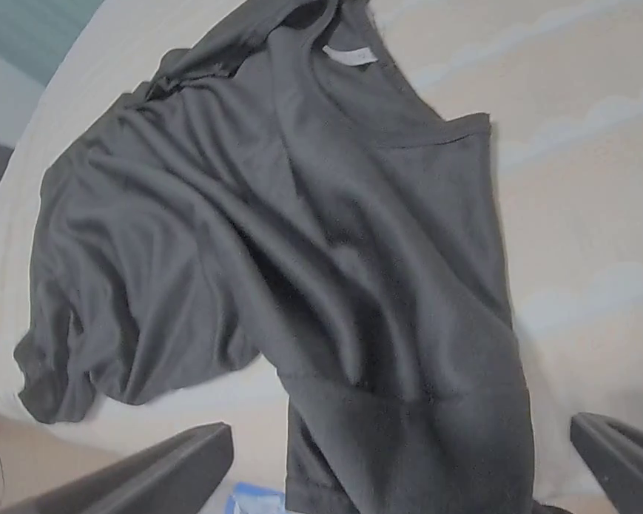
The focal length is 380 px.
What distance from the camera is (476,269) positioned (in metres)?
0.15

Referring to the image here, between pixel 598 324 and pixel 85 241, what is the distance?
1.406 ft

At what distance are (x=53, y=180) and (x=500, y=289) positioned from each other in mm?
602

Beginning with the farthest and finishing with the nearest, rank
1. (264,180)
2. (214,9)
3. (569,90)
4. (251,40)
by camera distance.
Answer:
(214,9)
(251,40)
(264,180)
(569,90)

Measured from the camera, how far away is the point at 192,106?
0.34 meters

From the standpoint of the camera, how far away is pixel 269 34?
28.9cm

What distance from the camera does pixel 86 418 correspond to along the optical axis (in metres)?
0.31

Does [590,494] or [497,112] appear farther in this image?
[497,112]

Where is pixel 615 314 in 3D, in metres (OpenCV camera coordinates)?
(0.109, 0.024, 0.117)

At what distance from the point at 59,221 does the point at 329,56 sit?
0.39 m

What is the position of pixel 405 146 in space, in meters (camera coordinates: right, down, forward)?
(0.043, -0.058, 0.191)

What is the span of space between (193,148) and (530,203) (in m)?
0.26

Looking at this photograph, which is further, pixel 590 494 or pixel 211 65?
pixel 211 65

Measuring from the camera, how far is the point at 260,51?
0.30m

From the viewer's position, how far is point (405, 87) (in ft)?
0.68

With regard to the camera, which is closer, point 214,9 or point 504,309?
point 504,309

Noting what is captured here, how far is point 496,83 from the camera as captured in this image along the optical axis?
177 mm

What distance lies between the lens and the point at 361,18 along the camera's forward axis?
0.813 ft

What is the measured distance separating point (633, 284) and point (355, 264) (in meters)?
0.12

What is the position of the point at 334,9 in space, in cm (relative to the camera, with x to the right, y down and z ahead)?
(0.4, -18.7, 25.8)

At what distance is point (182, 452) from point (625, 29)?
0.837 ft

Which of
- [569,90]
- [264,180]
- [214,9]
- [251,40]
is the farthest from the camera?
[214,9]

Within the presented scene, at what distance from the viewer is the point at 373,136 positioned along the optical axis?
0.20 meters
